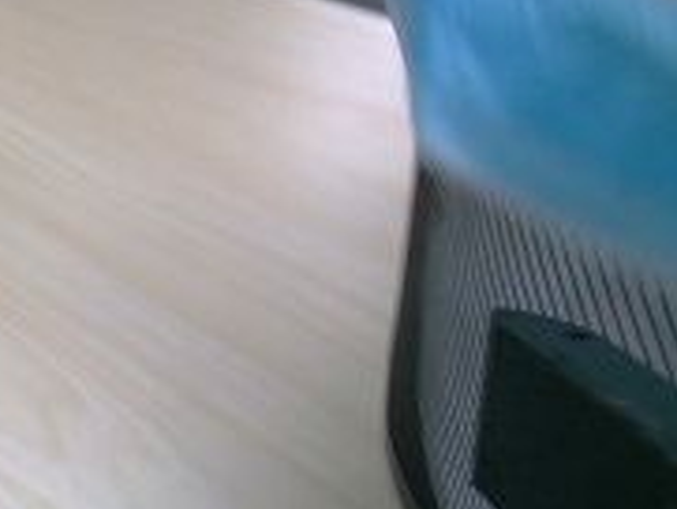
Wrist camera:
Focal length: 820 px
(1) Tell me: point column 282, row 20 or point column 117, row 319, which is nearer the camera?
Solution: Point column 117, row 319
(2) Tell me: point column 203, row 462 or point column 39, row 237, which is nearer the camera?
Solution: Point column 203, row 462
(3) Tell me: point column 286, row 507 or point column 80, row 331, which is nearer the camera?
Solution: Point column 286, row 507
(4) From where this photo was taken, how far away is point column 334, row 305?
Solution: Around 36.1 cm
(5) Find the distance between point column 282, row 20 and point column 39, row 237.
Solution: Around 24.6 cm
(6) Tell me how far it is between point column 334, row 305 and point column 286, row 507.
Solution: Around 10.2 cm
